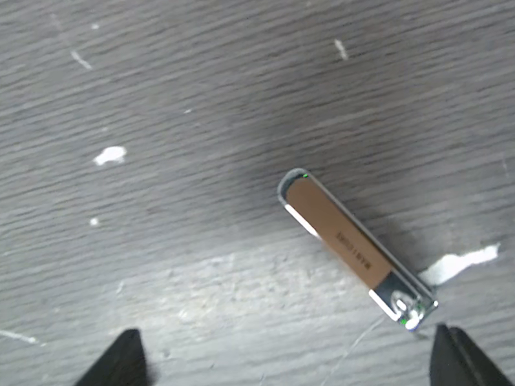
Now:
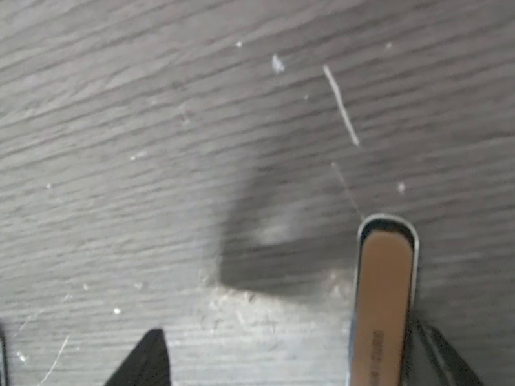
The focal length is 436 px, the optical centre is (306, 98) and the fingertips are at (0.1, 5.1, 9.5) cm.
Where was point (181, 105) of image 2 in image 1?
out of view
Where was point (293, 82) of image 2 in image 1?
out of view
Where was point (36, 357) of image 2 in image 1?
out of view
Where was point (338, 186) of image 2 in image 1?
[56, 31]
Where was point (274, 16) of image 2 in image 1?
out of view
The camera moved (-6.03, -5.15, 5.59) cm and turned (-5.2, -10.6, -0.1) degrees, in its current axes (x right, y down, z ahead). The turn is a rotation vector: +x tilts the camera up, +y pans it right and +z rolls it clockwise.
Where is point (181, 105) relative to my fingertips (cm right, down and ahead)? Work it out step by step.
Match in image 1: out of view, so can't triangulate
Estimated depth ~ 10.2 cm
Right of the camera = (x - centre x) * depth / focal length = (181 - 306) * 10.2 / 436 = -2.9 cm
Down from the camera = (y - centre y) * depth / focal length = (105 - 98) * 10.2 / 436 = 0.2 cm
From the fingertips = (right, down, depth) - fingertips = (-2.9, 0.2, 10.2) - (0.1, 5.1, 9.5) = (-3.0, -4.9, 0.7) cm
Between the fingers? no
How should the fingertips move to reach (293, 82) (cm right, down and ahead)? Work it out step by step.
Match in image 1: out of view, so can't triangulate
Estimated depth ~ 9.3 cm
Right of the camera = (x - centre x) * depth / focal length = (293 - 306) * 9.3 / 436 = -0.3 cm
Down from the camera = (y - centre y) * depth / focal length = (82 - 98) * 9.3 / 436 = -0.3 cm
From the fingertips = (right, down, depth) - fingertips = (-0.3, -0.3, 9.3) - (0.1, 5.1, 9.5) = (-0.4, -5.4, -0.2) cm
Between the fingers? no
